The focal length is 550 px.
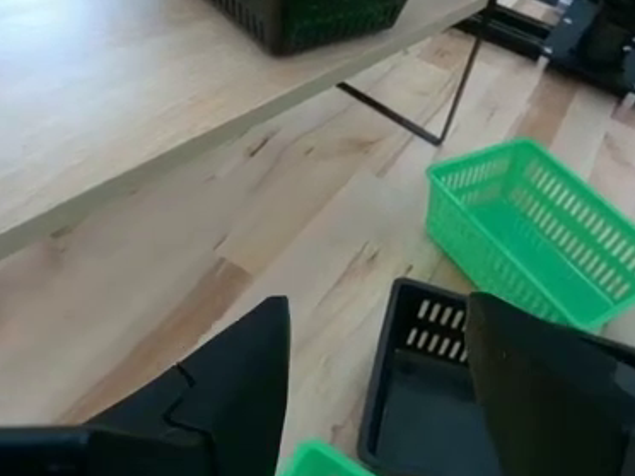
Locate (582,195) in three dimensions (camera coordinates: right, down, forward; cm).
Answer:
(20.0, -3.2, 41.1)

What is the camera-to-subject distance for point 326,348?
35.0cm

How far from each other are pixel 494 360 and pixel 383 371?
0.686ft

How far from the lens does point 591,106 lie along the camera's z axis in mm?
608

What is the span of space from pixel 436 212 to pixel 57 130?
26.7 centimetres

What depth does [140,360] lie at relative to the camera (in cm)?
32.5

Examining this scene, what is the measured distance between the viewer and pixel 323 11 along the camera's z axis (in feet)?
0.928

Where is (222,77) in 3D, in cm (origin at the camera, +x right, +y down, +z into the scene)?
(-4.6, -7.9, 27.0)

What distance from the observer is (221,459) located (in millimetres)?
63

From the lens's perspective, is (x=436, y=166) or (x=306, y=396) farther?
(x=436, y=166)

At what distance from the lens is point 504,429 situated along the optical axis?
8.8 cm

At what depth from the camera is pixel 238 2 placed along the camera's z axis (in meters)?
0.290

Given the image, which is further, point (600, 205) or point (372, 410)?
point (600, 205)

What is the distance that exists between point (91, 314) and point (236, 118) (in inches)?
6.63

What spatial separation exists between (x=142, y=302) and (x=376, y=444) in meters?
0.167

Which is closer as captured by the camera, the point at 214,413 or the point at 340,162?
the point at 214,413

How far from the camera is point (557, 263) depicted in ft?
1.413

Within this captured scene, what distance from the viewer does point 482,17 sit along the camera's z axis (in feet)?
2.212

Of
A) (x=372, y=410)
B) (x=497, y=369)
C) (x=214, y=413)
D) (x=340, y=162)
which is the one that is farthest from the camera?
(x=340, y=162)

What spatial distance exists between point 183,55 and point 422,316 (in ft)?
0.654

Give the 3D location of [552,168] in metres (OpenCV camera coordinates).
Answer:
(0.183, -0.055, 0.426)

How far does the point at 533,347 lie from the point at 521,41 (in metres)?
0.664

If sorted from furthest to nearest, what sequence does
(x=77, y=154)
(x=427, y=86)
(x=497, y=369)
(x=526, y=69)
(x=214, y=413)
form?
(x=526, y=69), (x=427, y=86), (x=77, y=154), (x=497, y=369), (x=214, y=413)
